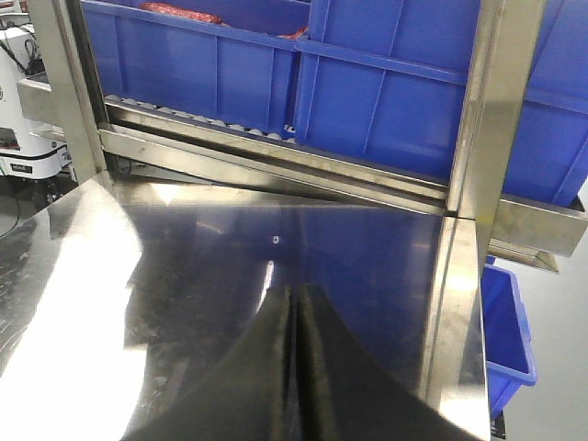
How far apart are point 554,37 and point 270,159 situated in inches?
16.78

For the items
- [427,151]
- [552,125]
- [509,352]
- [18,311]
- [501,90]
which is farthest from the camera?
[509,352]

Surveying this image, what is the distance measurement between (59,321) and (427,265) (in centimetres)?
41.5

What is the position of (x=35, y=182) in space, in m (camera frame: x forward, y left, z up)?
(2.083, 1.175, 0.104)

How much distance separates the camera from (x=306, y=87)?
28.23 inches

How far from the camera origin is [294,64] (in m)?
0.749

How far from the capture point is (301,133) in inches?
29.89

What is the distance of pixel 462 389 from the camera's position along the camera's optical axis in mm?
405

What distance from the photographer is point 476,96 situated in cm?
55.8

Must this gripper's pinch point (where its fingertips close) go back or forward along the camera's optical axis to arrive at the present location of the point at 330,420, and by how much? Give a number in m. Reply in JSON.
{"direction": "back", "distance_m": 0.058}

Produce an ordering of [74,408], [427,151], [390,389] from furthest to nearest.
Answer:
[427,151] > [74,408] > [390,389]

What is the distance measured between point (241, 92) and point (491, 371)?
2.362ft

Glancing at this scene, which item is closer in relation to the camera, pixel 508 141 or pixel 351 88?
pixel 508 141

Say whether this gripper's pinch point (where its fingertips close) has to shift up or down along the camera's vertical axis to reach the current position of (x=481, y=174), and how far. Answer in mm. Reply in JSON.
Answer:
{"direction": "up", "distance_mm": 71}

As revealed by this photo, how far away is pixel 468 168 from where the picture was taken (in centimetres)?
60.6

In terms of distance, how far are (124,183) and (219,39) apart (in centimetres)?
28.1

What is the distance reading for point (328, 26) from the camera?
0.662 meters

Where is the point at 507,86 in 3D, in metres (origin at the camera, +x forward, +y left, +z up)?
(0.540, -0.250, 0.139)

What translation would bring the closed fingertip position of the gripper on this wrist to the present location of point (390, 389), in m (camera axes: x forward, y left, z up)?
(-0.048, -0.015, 0.001)

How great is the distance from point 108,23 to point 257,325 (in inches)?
32.99

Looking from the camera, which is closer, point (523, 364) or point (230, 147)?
point (230, 147)

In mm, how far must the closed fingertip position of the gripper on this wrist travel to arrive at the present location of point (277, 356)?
38

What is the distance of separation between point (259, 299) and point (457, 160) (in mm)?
322

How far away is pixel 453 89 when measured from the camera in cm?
64.8

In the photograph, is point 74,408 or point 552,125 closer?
point 74,408

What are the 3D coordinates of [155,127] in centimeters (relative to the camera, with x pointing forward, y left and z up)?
(77.9, 23.7, 13.3)

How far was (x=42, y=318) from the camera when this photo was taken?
47.7 centimetres
